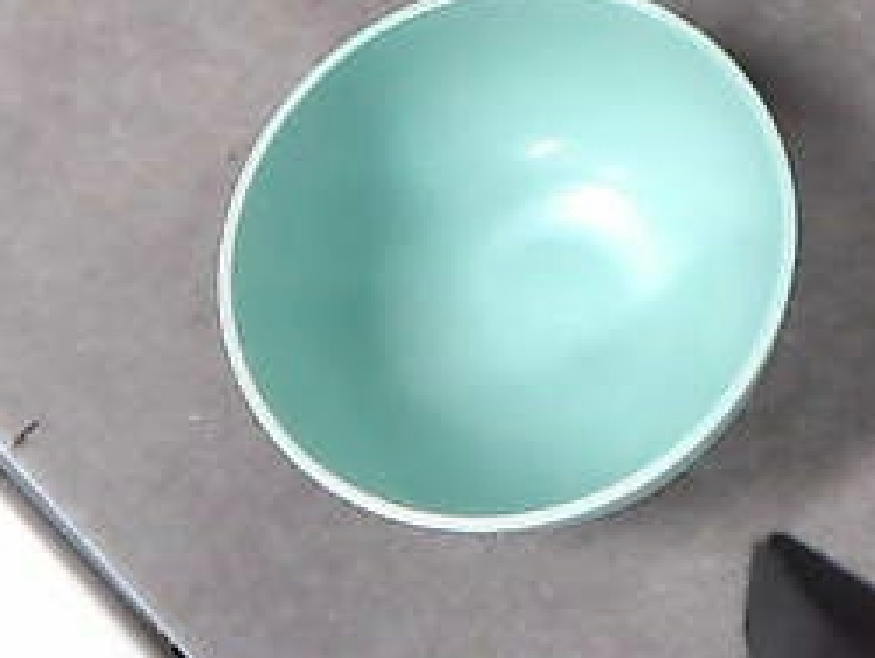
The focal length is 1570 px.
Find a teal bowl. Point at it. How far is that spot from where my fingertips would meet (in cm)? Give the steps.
Where the fingertips would meet: pixel (285, 590), depth ≈ 12.3 cm
Teal bowl: pixel (512, 225), depth ≈ 37.4 cm
Ahead = object depth − fingertip depth = 37.4 − 12.3 = 25.1 cm
Right of the fingertips ≈ 5.6 cm
Down from the fingertips ≈ -2.6 cm
Straight-line distance = √(ahead² + right² + down²) = √(25.1² + 5.6² + (-2.6)²) = 25.8 cm
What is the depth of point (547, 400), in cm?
35.5
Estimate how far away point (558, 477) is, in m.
0.331
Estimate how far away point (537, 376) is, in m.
0.360
